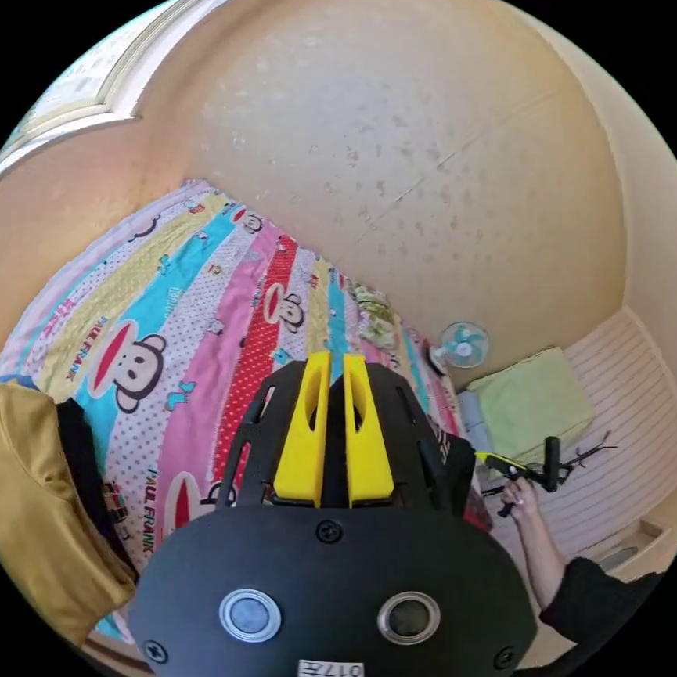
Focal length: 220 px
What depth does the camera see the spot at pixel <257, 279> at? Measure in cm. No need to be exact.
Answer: Estimated at 81 centimeters.
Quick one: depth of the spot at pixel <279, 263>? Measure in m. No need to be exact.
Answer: About 0.96 meters from the camera.
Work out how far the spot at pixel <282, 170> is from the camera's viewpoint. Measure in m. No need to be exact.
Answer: Close to 0.92 meters.
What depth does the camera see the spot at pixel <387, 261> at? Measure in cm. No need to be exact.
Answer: Looks like 124 centimeters.
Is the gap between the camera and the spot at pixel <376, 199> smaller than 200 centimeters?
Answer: yes
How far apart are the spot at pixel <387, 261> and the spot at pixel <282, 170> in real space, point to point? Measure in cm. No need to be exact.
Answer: Straight line: 76 centimeters.
